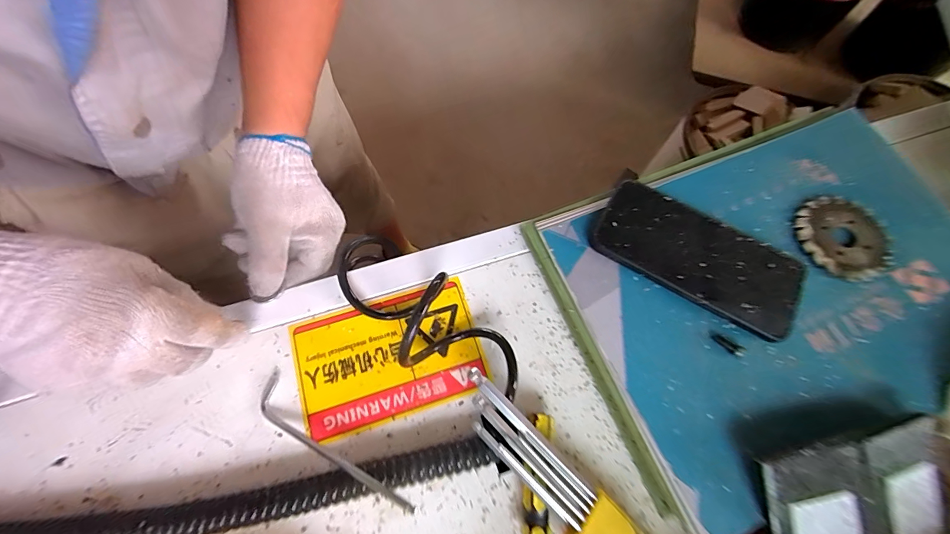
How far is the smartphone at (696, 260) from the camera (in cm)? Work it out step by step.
Opposite edges: (598, 210), (796, 311)
True size across the view ~ 18.3 cm
Size in pixels = sqrt((796 - 598)**2 + (311 - 210)**2) = 222 px
Focal length ~ 410 px
Depth = focal length * true size / size in pixels = 410 * 18.3 / 222 = 33.8 cm
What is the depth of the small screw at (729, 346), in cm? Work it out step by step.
Opposite edges: (710, 334), (743, 354)
True size across the view ~ 3.0 cm
Size in pixels = sqrt((743 - 710)**2 + (354 - 334)**2) = 39 px
Depth = focal length * true size / size in pixels = 410 * 3.0 / 39 = 31.5 cm
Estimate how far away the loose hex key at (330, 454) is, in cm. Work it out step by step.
Opposite edges: (272, 372), (410, 513)
True size across the view ~ 14.4 cm
Size in pixels = sqrt((410 - 272)**2 + (513 - 372)**2) = 197 px
Depth = focal length * true size / size in pixels = 410 * 14.4 / 197 = 30.0 cm
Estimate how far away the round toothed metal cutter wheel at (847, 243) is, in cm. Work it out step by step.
Opposite edges: (794, 237), (888, 238)
True size across the view ~ 8.2 cm
Size in pixels = sqrt((888 - 794)**2 + (238 - 237)**2) = 94 px
Depth = focal length * true size / size in pixels = 410 * 8.2 / 94 = 35.8 cm
